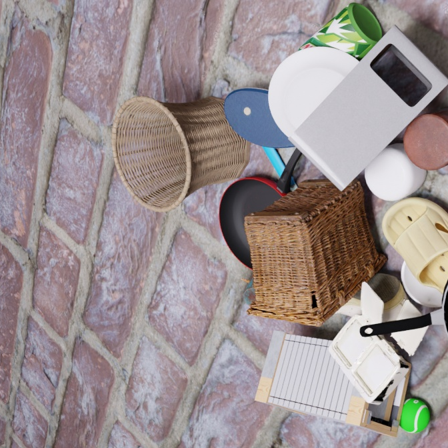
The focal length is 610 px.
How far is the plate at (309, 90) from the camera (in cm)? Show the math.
Edge pixels: (345, 52), (277, 126)
Actual span: about 17.2 cm
Span in pixels = sqrt((345 - 277)^2 + (126 - 52)^2) = 100 px
Depth = focal length * actual span / span in pixels = 610 * 17.2 / 100 = 104.9 cm
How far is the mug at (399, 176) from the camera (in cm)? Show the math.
Edge pixels: (373, 194), (410, 160)
Actual span: about 8.8 cm
Span in pixels = sqrt((410 - 373)^2 + (194 - 160)^2) = 50 px
Depth = focal length * actual span / span in pixels = 610 * 8.8 / 50 = 107.4 cm
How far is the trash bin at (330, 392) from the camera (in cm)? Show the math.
Edge pixels: (264, 364), (405, 400)
Actual span: about 28.4 cm
Span in pixels = sqrt((405 - 264)^2 + (400 - 364)^2) = 146 px
Depth = focal length * actual span / span in pixels = 610 * 28.4 / 146 = 118.7 cm
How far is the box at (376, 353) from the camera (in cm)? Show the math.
Edge pixels: (409, 302), (360, 396)
Actual span: about 18.2 cm
Span in pixels = sqrt((409 - 360)^2 + (396 - 302)^2) = 106 px
Depth = focal length * actual span / span in pixels = 610 * 18.2 / 106 = 104.7 cm
